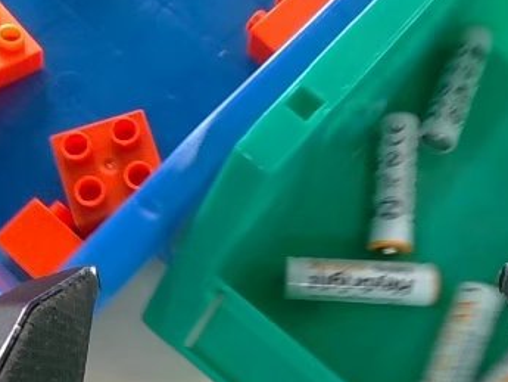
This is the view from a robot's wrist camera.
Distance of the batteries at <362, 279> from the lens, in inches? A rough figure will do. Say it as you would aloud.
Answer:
Eight inches
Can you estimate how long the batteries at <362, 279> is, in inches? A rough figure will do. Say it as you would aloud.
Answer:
Two inches
